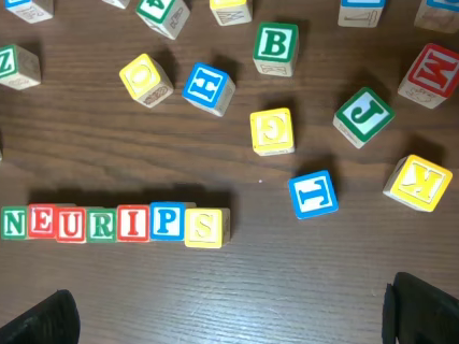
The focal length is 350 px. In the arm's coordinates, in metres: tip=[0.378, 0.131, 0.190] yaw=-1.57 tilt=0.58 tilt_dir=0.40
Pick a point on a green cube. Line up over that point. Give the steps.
Green cube: at (363, 116)
Going straight down, the gripper lands at: (283, 251)
Offset right in the picture ~ 0.060 m
Offset up in the picture ~ 0.098 m
Picture right, in the arm's axes = (cos(yaw), sin(yaw)) = (cos(-1.57), sin(-1.57)) = (0.001, -1.000)
Picture up, in the arm's axes = (-sin(yaw), cos(yaw)) = (1.000, 0.001)
Move = offset right * picture right + offset up * picture up = 0.060 * (0.001, -1.000) + 0.098 * (1.000, 0.001) = (0.098, -0.060) m
Target = tip + move = (0.378, 0.131) + (0.098, -0.060) = (0.476, 0.071) m
Length of the move = sqrt(0.098**2 + (-0.060)**2) = 0.115 m
Lined up before the move (within 0.02 m)? 0.115 >= 0.02, so no
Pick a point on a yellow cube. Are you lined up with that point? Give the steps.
Yellow cube: at (209, 233)
Going straight down, the gripper lands at: (283, 251)
Offset right in the picture ~ -0.054 m
Offset up in the picture ~ 0.014 m
Picture right, in the arm's axes = (cos(yaw), sin(yaw)) = (cos(-1.57), sin(-1.57)) = (0.001, -1.000)
Picture up, in the arm's axes = (-sin(yaw), cos(yaw)) = (1.000, 0.001)
Move = offset right * picture right + offset up * picture up = -0.054 * (0.001, -1.000) + 0.014 * (1.000, 0.001) = (0.014, 0.054) m
Target = tip + move = (0.378, 0.131) + (0.014, 0.054) = (0.392, 0.185) m
Length of the move = sqrt(0.014**2 + 0.054**2) = 0.056 m
Lined up (within 0.02 m)? 0.056 >= 0.02, so no
